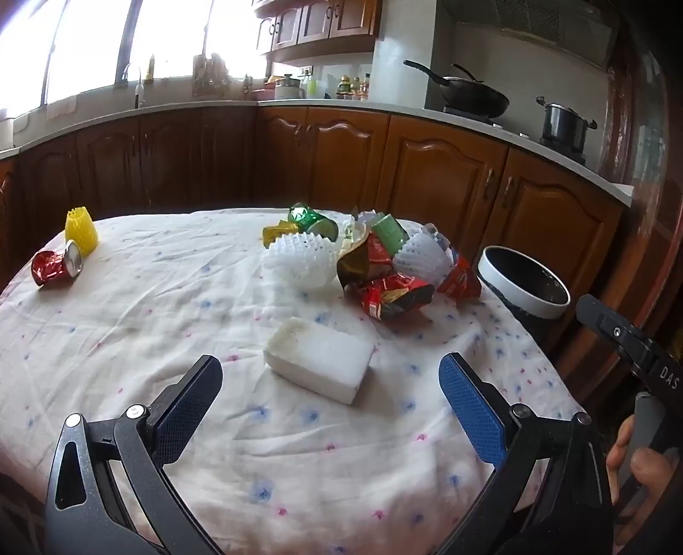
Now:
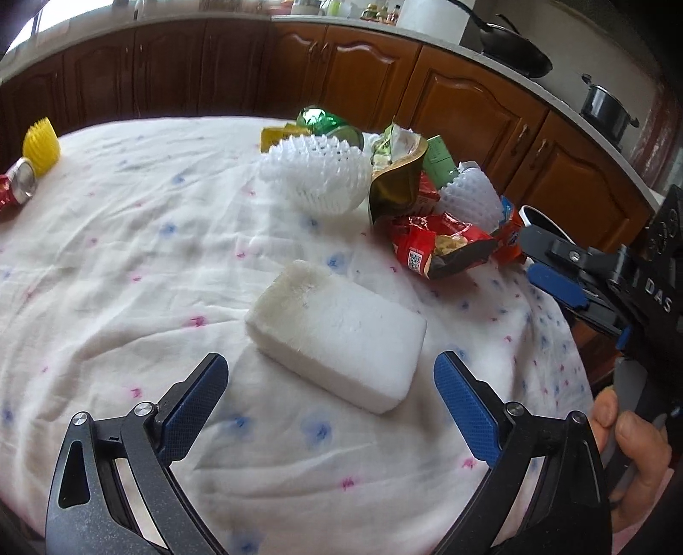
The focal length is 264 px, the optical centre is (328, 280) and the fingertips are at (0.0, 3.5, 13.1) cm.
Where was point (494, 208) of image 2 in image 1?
[437, 261]
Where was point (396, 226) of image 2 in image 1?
[360, 289]
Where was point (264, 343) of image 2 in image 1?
[274, 365]
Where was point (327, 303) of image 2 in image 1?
[309, 338]
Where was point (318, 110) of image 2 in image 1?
[302, 207]
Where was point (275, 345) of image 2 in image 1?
[280, 363]
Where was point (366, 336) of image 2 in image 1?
[333, 355]
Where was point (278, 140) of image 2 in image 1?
[274, 238]
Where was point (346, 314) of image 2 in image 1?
[321, 344]
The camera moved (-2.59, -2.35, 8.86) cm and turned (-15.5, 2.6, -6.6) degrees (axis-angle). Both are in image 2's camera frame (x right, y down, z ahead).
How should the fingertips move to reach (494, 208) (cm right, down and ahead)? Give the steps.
Same point in image 1: (437, 261)
Lens distortion: too large to triangulate
Depth by eye ≈ 20.0 cm
Right of the camera ≈ 15.2 cm
Down from the camera ≈ -6.6 cm
Offset = (right, down, depth) - fingertips = (15.2, -6.6, 20.0) - (0.0, 3.5, 13.1) = (15.2, -10.1, 6.9) cm
Is that point where the fingertips would close? no
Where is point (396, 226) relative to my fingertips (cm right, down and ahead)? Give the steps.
Same point in image 1: (360, 289)
Lens distortion: small
With the camera's turn undone = (360, 289) rotated by (15.5, -2.6, 6.6) degrees = (351, 220)
Shift in x = 351 - 396 = -45 px
Pixels from centre = 351 - 328 = 23 px
Depth = (focal length × move right - pixels from centre × move ahead) / shift = (264 × (-2.59) - 23 × 8.86) / (-45) = (-683.76 - 203.78) / (-45) = -887.54 / (-45) = 19.7 cm
Right of the camera ≈ 5.2 cm
Down from the camera ≈ -4.3 cm
Offset = (right, down, depth) - fingertips = (5.2, -4.3, 19.7) - (0.0, 3.5, 13.1) = (5.2, -7.8, 6.6) cm
Is that point where the fingertips would close? no
